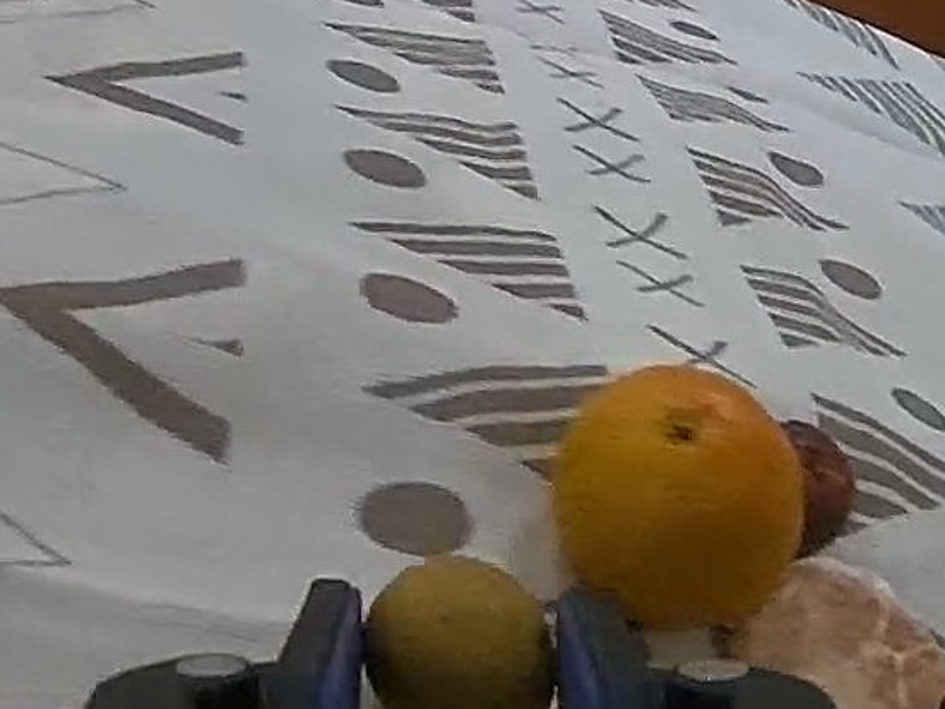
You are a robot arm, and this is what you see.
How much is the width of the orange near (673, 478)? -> 4.0 cm
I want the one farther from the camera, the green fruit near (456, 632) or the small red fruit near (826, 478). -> the small red fruit
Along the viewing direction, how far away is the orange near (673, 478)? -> 19.1 cm
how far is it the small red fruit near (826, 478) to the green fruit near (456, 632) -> 10.9 cm
